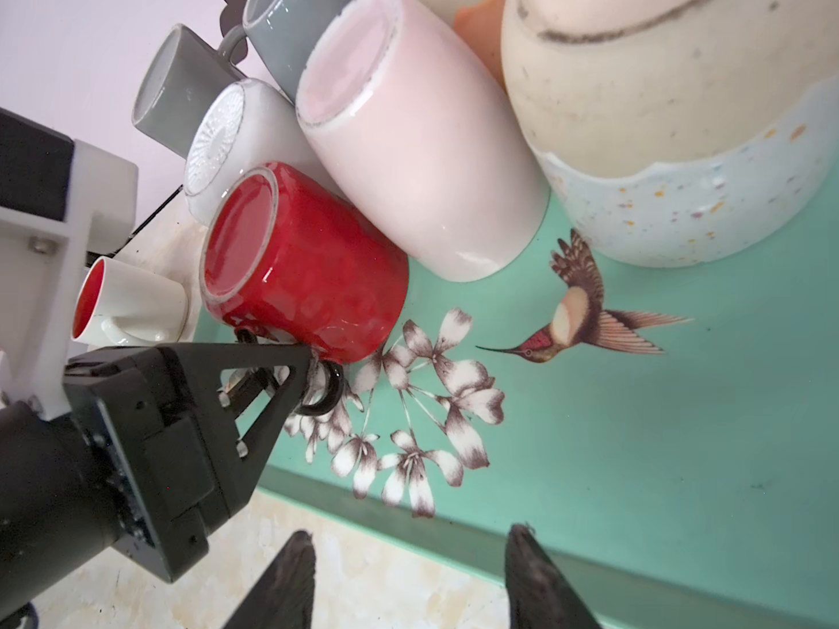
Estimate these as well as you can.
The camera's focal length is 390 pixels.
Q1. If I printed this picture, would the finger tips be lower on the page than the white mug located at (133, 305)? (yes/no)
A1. yes

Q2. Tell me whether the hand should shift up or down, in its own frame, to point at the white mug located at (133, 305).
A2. down

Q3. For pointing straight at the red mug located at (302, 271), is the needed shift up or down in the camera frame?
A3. up

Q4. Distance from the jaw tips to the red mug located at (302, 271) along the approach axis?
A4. about 4.5 inches

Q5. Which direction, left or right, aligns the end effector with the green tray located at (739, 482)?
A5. right

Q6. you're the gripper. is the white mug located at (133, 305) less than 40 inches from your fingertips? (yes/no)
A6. yes

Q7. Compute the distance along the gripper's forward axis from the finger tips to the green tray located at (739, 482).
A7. about 1.2 inches

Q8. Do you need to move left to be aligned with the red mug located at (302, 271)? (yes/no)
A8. yes

